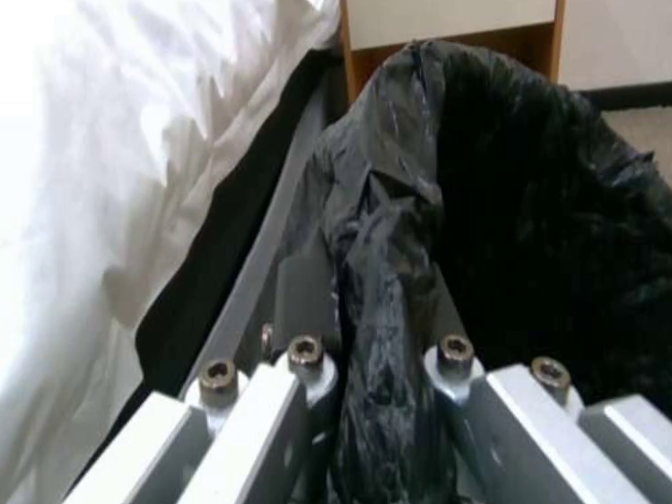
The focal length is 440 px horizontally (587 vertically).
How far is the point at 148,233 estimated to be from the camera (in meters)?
0.293

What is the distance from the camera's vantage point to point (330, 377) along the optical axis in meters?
0.098

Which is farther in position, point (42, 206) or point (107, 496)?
point (42, 206)

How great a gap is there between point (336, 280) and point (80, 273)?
172 millimetres

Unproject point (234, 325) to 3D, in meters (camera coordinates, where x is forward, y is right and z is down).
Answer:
(0.525, -0.124, 0.067)

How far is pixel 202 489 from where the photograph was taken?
0.069 metres

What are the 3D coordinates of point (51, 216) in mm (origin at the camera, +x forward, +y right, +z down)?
(213, -145, -14)

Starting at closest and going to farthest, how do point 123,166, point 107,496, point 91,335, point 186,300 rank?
point 107,496 → point 91,335 → point 123,166 → point 186,300

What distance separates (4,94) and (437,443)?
0.232 meters

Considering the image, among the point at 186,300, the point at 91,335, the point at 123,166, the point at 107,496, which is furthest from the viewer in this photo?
the point at 186,300

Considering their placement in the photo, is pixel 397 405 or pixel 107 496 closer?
pixel 107 496

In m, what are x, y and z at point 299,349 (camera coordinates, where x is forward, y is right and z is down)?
(0.100, -0.009, 0.017)

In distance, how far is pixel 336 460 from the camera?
0.305 feet

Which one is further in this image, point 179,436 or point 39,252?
point 39,252

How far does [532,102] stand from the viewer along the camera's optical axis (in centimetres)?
17.4

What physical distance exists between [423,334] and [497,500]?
0.030 metres

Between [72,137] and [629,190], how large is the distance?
274mm

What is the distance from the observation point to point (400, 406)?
0.299ft

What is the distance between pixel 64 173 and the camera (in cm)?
22.4

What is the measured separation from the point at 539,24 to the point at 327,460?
857 millimetres

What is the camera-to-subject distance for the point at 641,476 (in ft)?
0.254

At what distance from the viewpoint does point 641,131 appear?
3.475 feet

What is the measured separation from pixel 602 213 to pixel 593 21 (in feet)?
3.519
